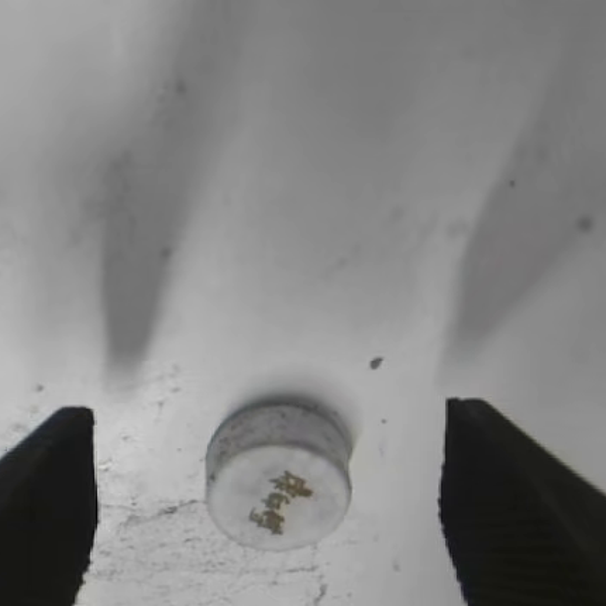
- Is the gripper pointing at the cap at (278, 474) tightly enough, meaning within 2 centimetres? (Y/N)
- Y
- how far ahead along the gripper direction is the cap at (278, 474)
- about 0.007 metres
